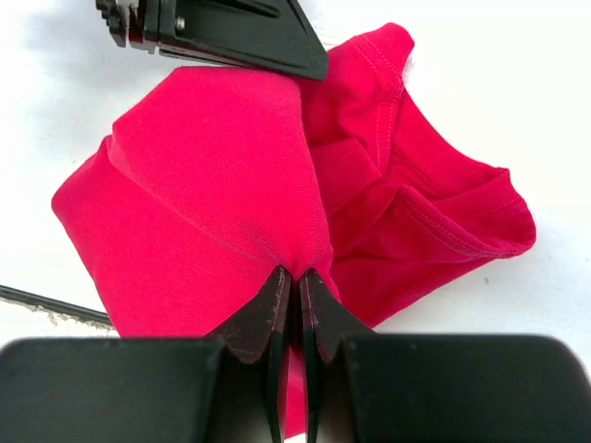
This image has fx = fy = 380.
[request] Give me the depth of the point at 72,71. [mm] A rough figure will do. Spell it out.
[reply] two hundred sixty millimetres
[request] depth of the point at 544,164
[mm] A rough figure will do. Spell it out.
[reply] two hundred thirty-five millimetres
[request] How much further away from here is the point at 482,136 than the point at 182,156? [mm] A rough figure will do. Spell it out.
[reply] seventy-seven millimetres
[request] What's the depth to the point at 418,140? [mm] A rough figure will do. Spell it out.
[reply] two hundred thirty-three millimetres
